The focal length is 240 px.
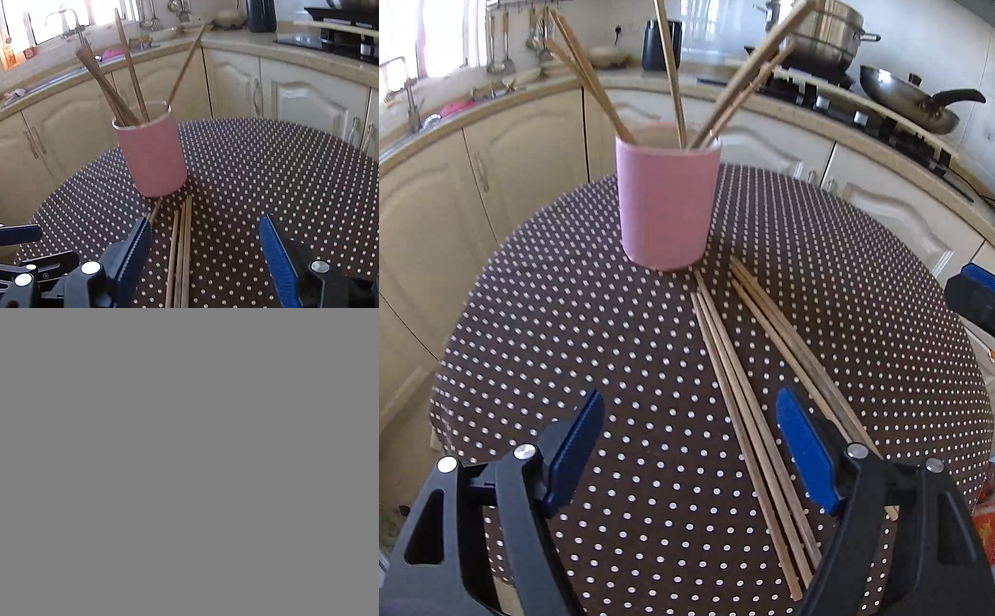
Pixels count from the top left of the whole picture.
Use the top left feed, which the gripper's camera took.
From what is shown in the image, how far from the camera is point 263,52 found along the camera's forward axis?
0.693 m

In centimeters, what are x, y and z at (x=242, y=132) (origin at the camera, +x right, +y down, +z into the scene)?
(9.6, -4.0, 43.2)

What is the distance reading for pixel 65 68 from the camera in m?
1.280

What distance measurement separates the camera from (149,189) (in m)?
0.324

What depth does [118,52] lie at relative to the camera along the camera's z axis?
3.632 feet

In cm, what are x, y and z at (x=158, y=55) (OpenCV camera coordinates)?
(-14.0, -42.3, 98.1)

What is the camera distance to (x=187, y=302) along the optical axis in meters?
0.196

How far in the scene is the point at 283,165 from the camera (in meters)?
0.337

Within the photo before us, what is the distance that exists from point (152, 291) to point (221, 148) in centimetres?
25.5

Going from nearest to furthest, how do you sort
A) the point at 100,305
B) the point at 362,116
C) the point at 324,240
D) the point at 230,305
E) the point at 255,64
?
1. the point at 100,305
2. the point at 230,305
3. the point at 324,240
4. the point at 362,116
5. the point at 255,64

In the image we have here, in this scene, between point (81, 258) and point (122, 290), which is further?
point (81, 258)

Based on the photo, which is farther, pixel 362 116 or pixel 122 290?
pixel 362 116

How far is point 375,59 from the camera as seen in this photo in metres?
0.436

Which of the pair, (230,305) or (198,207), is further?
(198,207)

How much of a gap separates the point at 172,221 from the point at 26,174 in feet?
3.177

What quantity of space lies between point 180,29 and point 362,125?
4.039ft

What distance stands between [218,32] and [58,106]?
0.881 meters

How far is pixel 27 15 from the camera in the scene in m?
1.088

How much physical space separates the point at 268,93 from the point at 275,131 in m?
0.405

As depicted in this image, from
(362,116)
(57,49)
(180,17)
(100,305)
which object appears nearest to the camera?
(100,305)

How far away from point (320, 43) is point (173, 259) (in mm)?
772

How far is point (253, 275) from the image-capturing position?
20.9 centimetres

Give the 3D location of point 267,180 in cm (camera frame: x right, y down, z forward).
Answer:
(10.7, 3.6, 31.8)
